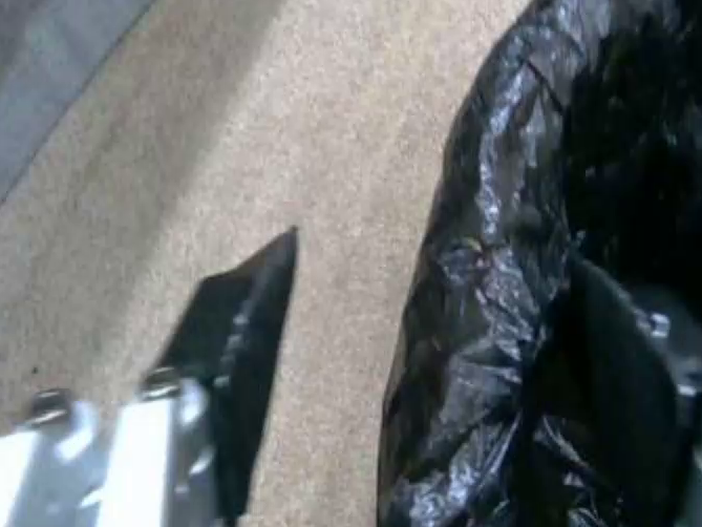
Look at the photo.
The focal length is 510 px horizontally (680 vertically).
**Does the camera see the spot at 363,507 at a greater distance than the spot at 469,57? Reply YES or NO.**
NO

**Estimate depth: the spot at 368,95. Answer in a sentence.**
In this image, the depth of the spot at 368,95 is roughly 42.0 centimetres.

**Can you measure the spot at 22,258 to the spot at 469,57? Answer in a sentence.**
Between the spot at 22,258 and the spot at 469,57, the distance is 37.1 centimetres.

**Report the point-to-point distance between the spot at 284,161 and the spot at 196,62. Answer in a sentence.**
Measured in 3D, the distance from the spot at 284,161 to the spot at 196,62 is 11.2 centimetres.

